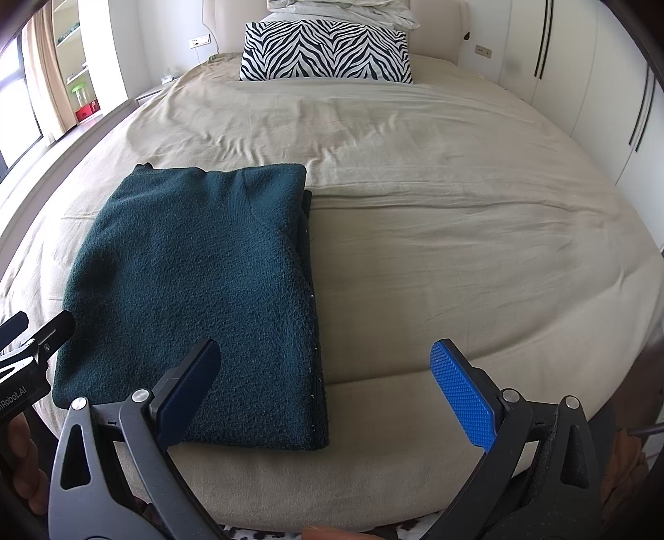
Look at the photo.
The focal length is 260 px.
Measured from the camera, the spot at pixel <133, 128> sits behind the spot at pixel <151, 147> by 8.9 cm.
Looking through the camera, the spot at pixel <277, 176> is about 23.4 cm away.
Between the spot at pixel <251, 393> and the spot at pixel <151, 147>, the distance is 47.1 cm.
